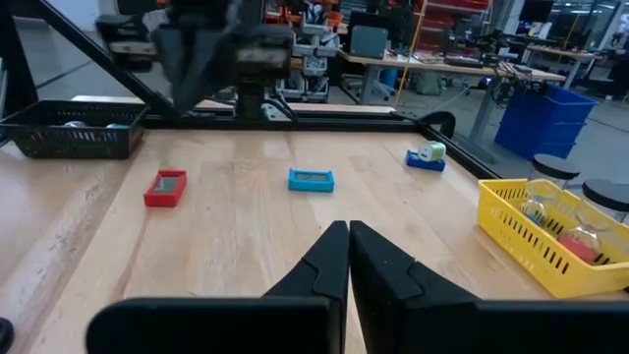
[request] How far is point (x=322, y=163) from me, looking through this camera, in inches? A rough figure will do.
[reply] 21 in
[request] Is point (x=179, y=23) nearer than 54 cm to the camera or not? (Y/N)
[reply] Y
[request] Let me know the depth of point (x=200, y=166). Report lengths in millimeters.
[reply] 470 mm
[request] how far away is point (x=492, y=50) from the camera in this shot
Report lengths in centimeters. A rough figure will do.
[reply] 268 cm
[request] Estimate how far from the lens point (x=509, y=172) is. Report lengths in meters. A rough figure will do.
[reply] 2.45 m
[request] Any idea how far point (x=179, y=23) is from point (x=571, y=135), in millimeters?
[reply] 3224 mm
